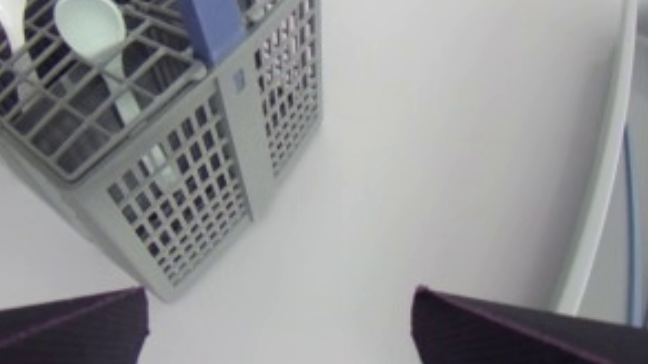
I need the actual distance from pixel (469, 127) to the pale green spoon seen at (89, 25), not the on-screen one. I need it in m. 0.224 m
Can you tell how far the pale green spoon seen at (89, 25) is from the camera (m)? 0.165 m
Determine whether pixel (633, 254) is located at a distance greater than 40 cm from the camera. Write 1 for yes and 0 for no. 0
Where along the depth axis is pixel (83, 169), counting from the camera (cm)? 14.2 cm
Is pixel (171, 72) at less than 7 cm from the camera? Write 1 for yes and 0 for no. 0
